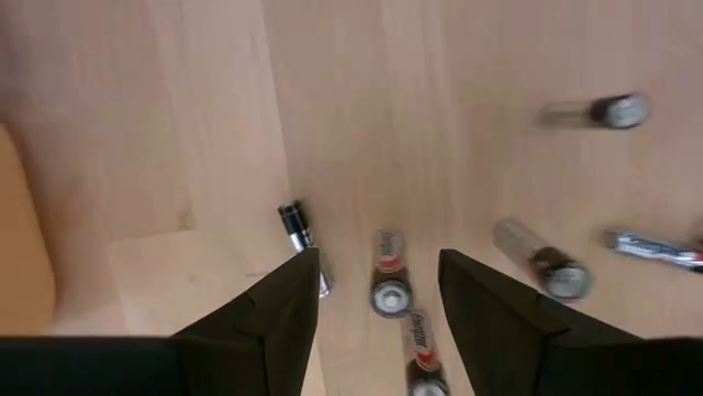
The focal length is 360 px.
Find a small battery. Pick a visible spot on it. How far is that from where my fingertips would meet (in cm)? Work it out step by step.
Where the fingertips would meet: at (387, 264), depth ≈ 11.0 cm
Small battery: at (562, 275), depth ≈ 10.4 cm
Forward = object depth - fingertip depth = 10.4 - 11.0 = -0.6 cm
Right of the fingertips ≈ 5.1 cm
Down from the fingertips ≈ 0.2 cm
Distance = √(forward² + right² + down²) = √((-0.6)² + 5.1² + 0.2²) = 5.1 cm
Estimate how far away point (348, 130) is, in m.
0.15
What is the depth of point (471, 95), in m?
0.14
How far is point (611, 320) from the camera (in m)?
0.16
